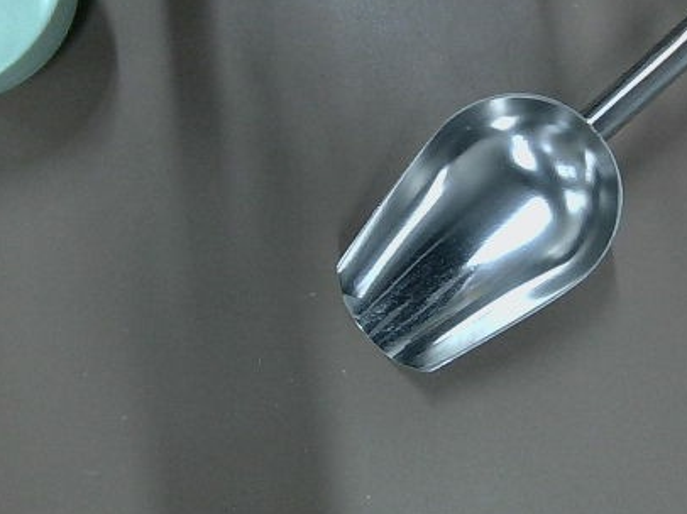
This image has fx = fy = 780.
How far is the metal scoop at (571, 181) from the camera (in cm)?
35.7
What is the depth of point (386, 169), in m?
0.405
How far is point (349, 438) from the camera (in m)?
0.393
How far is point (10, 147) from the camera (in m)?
0.414
